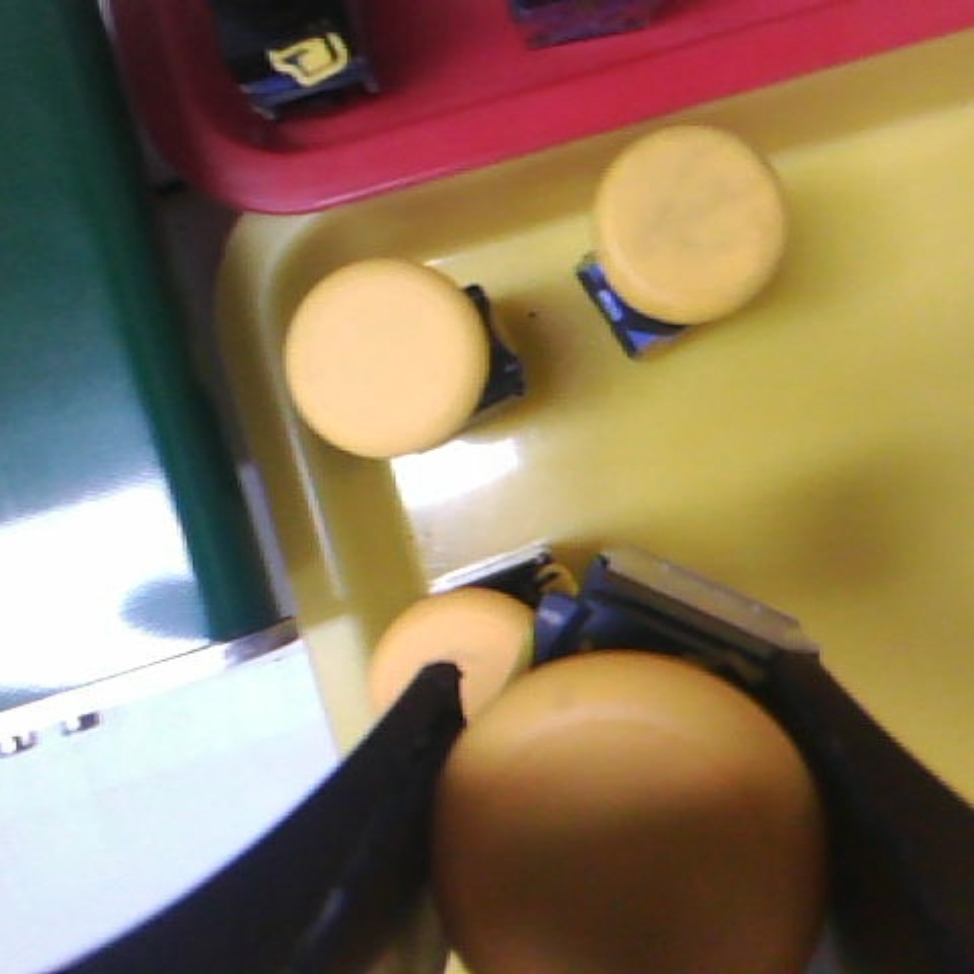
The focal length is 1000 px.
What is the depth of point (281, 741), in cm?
26.8
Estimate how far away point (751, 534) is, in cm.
26.7
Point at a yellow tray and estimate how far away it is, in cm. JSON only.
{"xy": [970, 445], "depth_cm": 26.8}
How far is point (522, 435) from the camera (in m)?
0.266
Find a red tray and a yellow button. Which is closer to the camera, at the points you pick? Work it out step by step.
Red tray: at (254, 161), depth ≈ 23.2 cm
Yellow button: at (686, 207), depth ≈ 19.6 cm
Comparison: 19.6 < 23.2
Closer to the camera: yellow button
